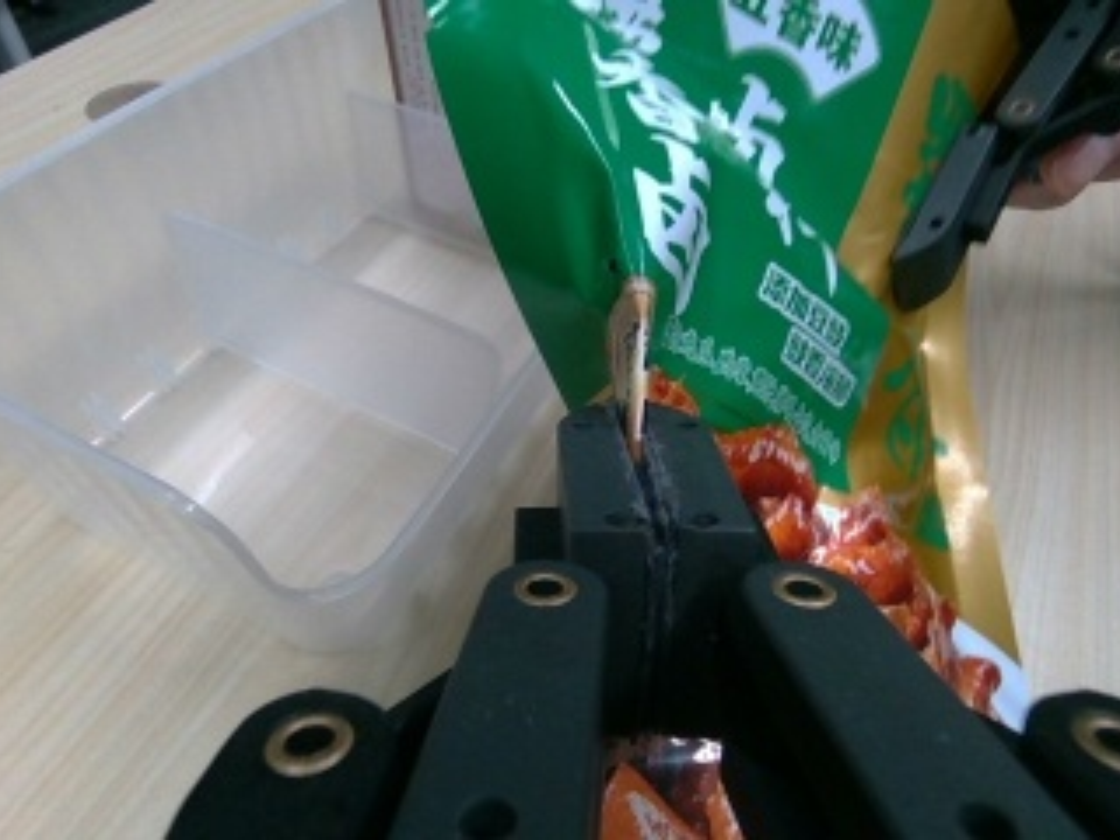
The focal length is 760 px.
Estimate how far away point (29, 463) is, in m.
0.200
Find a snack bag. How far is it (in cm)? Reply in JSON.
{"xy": [705, 138], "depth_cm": 13.9}
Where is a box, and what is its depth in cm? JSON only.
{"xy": [208, 320], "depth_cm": 28.1}
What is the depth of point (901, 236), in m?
0.172
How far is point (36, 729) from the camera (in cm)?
20.2
